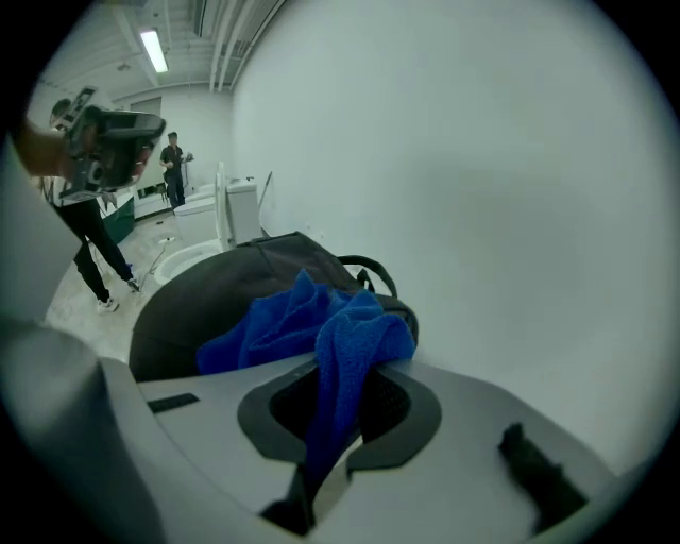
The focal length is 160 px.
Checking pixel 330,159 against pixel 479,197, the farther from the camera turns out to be pixel 330,159.
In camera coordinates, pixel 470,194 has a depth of 32.4cm.
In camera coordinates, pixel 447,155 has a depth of 32.6cm.
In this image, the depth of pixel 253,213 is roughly 61.1cm.
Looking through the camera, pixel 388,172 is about 47.2cm away.
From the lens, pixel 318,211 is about 80.1cm away.
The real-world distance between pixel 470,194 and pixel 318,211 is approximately 67.1cm.
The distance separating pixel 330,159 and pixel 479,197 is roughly 60.8cm.
